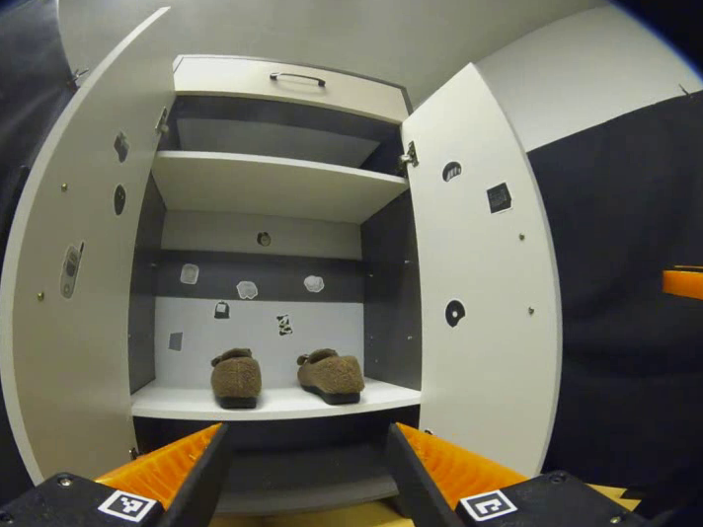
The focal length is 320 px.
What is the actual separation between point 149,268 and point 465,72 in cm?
71.8

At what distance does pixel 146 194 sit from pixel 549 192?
1.410 metres

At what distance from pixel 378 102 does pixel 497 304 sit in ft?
1.787

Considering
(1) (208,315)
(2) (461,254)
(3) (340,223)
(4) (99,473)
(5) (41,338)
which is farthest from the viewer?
(3) (340,223)

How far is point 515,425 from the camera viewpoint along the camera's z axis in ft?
0.952

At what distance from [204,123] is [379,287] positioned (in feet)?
1.899

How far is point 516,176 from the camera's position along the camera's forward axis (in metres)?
0.344

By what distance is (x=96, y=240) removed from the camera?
24.2cm

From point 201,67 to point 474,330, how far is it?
0.747 meters

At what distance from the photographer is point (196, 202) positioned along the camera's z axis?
644 mm

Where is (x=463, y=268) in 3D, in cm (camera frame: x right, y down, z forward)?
(16.1, 0.6, 43.4)

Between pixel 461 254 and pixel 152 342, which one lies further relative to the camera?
pixel 152 342

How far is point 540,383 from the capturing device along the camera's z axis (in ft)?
0.913

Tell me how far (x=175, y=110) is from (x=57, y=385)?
600 millimetres

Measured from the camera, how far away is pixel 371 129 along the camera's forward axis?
65.8cm

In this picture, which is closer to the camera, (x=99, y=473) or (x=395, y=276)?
(x=99, y=473)

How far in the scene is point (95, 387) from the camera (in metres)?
0.214

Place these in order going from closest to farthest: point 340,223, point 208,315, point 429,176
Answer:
1. point 429,176
2. point 208,315
3. point 340,223

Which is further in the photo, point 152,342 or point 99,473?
point 152,342

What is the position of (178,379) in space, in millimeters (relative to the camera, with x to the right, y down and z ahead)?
(-378, 288, 576)

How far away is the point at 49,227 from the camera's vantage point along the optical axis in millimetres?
152

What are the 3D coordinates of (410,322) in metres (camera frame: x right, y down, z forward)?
(0.112, 0.122, 0.574)

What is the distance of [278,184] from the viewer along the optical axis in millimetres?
597
